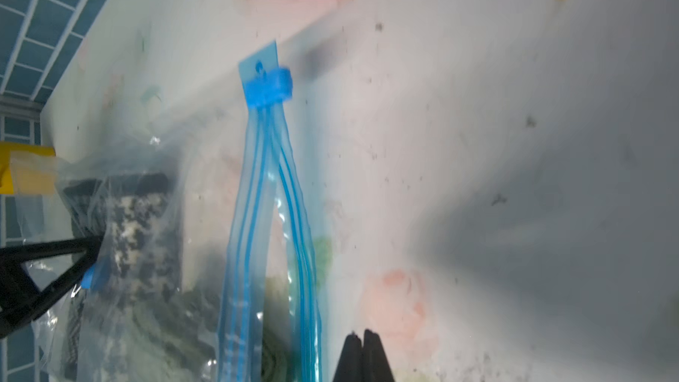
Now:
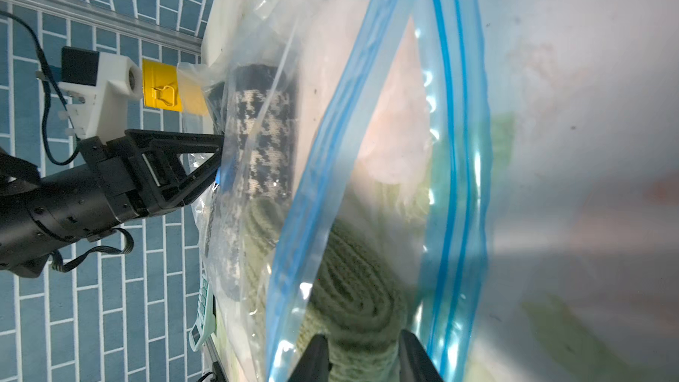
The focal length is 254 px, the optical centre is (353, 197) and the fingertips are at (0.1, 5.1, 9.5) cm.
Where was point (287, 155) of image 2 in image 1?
[172, 248]
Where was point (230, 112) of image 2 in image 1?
[103, 215]
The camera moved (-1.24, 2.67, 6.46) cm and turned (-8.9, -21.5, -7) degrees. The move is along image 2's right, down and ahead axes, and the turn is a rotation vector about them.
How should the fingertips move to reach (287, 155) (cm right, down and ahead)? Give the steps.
In image 1: (172, 248)
Lens distortion: small, but non-square pixels can throw off triangulation
Depth by eye ≈ 20.9 cm
Right of the camera ≈ -5.5 cm
Down from the camera ≈ -3.2 cm
Offset = (right, down, depth) − fingertips = (-5.5, -3.2, 20.9) − (0.1, 5.1, 9.5) = (-5.6, -8.3, 11.4) cm
Is that point where the fingertips would close? no
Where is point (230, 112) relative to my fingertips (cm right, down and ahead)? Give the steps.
In image 1: (103, 215)
Lens distortion: small, but non-square pixels can throw off triangulation
Depth by eye ≈ 23.8 cm
Right of the camera ≈ -11.7 cm
Down from the camera ≈ -7.4 cm
Offset = (right, down, depth) − fingertips = (-11.7, -7.4, 23.8) − (0.1, 5.1, 9.5) = (-11.8, -12.5, 14.3) cm
Is that point where the fingertips would close? no
